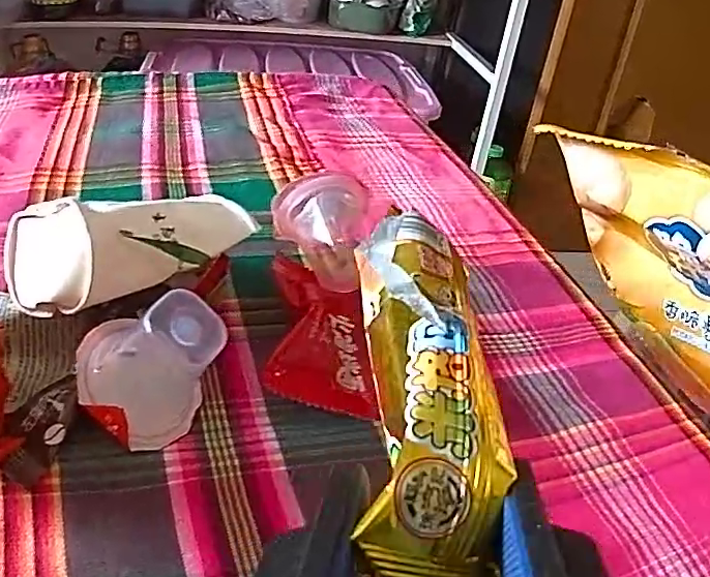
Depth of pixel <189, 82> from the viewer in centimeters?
Its depth is about 49.0 centimeters.

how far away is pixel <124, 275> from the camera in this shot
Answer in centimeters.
Roughly 20.9 centimeters from the viewpoint.

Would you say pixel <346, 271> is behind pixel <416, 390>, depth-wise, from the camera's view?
yes

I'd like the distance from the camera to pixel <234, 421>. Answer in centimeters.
Somewhere near 22.1 centimeters.

